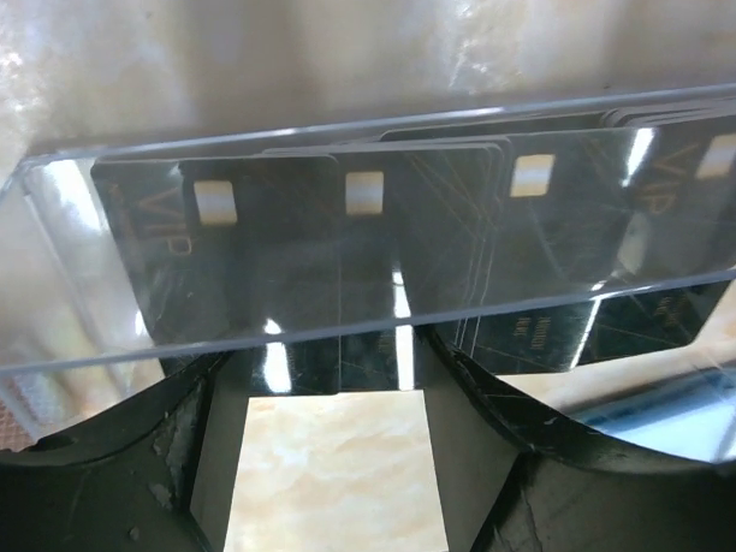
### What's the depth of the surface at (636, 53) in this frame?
12 centimeters

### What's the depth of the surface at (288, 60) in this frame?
11 centimeters

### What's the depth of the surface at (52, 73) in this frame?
10 centimeters

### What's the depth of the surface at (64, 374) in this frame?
15 centimeters

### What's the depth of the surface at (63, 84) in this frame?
10 centimeters

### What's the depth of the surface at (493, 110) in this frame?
12 centimeters

